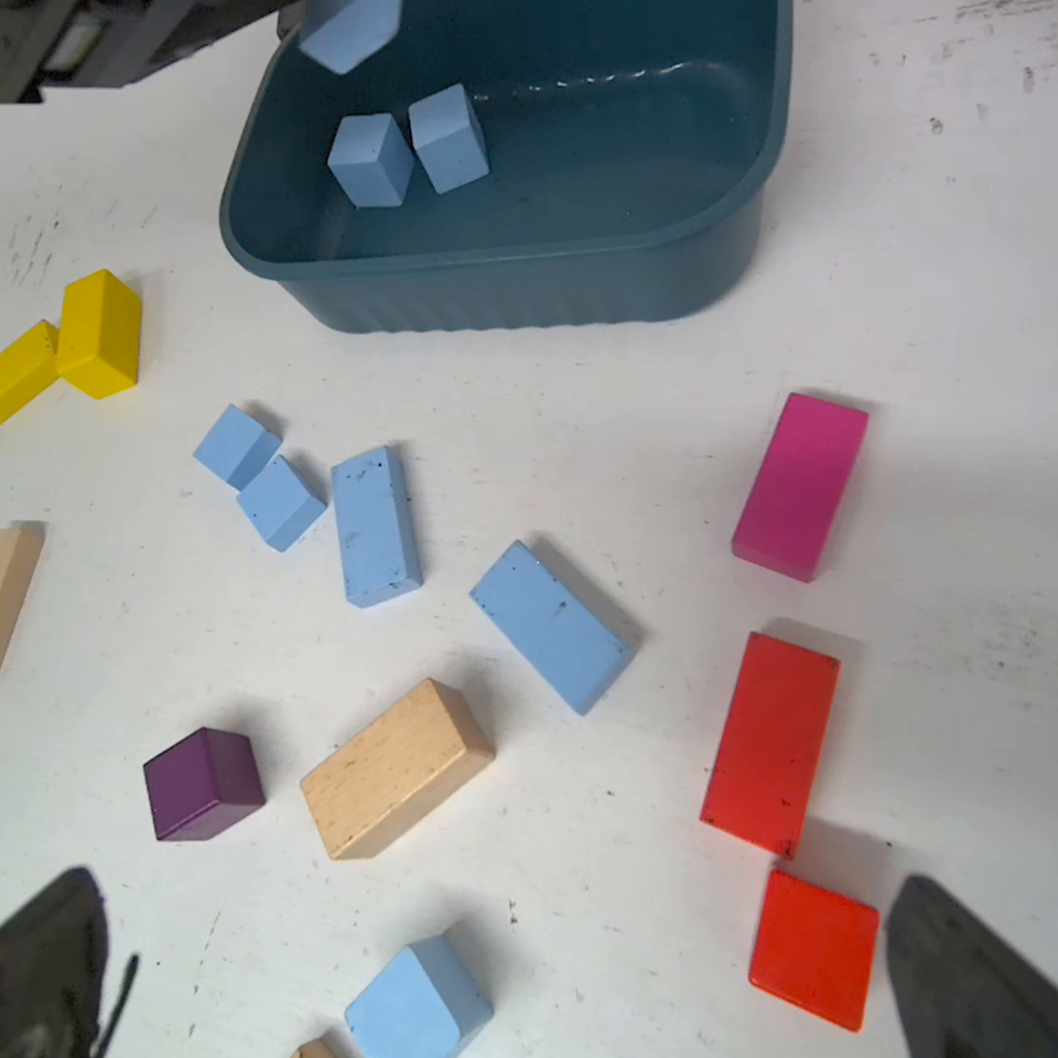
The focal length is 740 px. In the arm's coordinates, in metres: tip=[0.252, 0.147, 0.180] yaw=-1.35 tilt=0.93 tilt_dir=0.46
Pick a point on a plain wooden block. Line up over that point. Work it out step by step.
Plain wooden block: at (397, 766)
Going straight down, the gripper lands at: (664, 886)
Offset right in the image: about -0.085 m
Offset up in the image: about 0.034 m
Image right, in the arm's axes = (cos(yaw), sin(yaw)) = (cos(-1.35), sin(-1.35)) = (0.219, -0.976)
Image up, in the arm's axes = (-sin(yaw), cos(yaw)) = (0.976, 0.219)
Move = offset right * image right + offset up * image up = -0.085 * (0.219, -0.976) + 0.034 * (0.976, 0.219) = (0.015, 0.090) m
Goal = tip + move = (0.252, 0.147) + (0.015, 0.090) = (0.267, 0.237) m
Distance to move = sqrt(0.015^2 + 0.090^2) = 0.091 m
Lined up already (within 0.02 m)? 0.091 >= 0.02, so no
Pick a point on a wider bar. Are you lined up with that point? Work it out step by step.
Wider bar: at (548, 628)
Going straight down, the gripper lands at: (664, 886)
Offset right in the image: about -0.033 m
Offset up in the image: about 0.079 m
Image right, in the arm's axes = (cos(yaw), sin(yaw)) = (cos(-1.35), sin(-1.35)) = (0.219, -0.976)
Image up, in the arm's axes = (-sin(yaw), cos(yaw)) = (0.976, 0.219)
Move = offset right * image right + offset up * image up = -0.033 * (0.219, -0.976) + 0.079 * (0.976, 0.219) = (0.070, 0.050) m
Goal = tip + move = (0.252, 0.147) + (0.070, 0.050) = (0.322, 0.197) m
Distance to move = sqrt(0.070^2 + 0.050^2) = 0.086 m
Lined up (within 0.02 m)? 0.086 >= 0.02, so no
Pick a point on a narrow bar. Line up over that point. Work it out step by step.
Narrow bar: at (374, 526)
Going straight down, the gripper lands at: (664, 886)
Offset right in the image: about -0.107 m
Offset up in the image: about 0.126 m
Image right, in the arm's axes = (cos(yaw), sin(yaw)) = (cos(-1.35), sin(-1.35)) = (0.219, -0.976)
Image up, in the arm's axes = (-sin(yaw), cos(yaw)) = (0.976, 0.219)
Move = offset right * image right + offset up * image up = -0.107 * (0.219, -0.976) + 0.126 * (0.976, 0.219) = (0.100, 0.132) m
Goal = tip + move = (0.252, 0.147) + (0.100, 0.132) = (0.352, 0.279) m
Distance to move = sqrt(0.100^2 + 0.132^2) = 0.166 m
Lined up already (within 0.02 m)? 0.166 >= 0.02, so no
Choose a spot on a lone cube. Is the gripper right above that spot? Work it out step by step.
Lone cube: at (419, 1015)
Going straight down, the gripper lands at: (664, 886)
Offset right in the image: about -0.074 m
Offset up in the image: about -0.035 m
Image right, in the arm's axes = (cos(yaw), sin(yaw)) = (cos(-1.35), sin(-1.35)) = (0.219, -0.976)
Image up, in the arm's axes = (-sin(yaw), cos(yaw)) = (0.976, 0.219)
Move = offset right * image right + offset up * image up = -0.074 * (0.219, -0.976) + (-0.035) * (0.976, 0.219) = (-0.050, 0.065) m
Goal = tip + move = (0.252, 0.147) + (-0.050, 0.065) = (0.202, 0.212) m
Distance to move = sqrt((-0.050)^2 + 0.065^2) = 0.082 m
Lined up (within 0.02 m)? 0.082 >= 0.02, so no
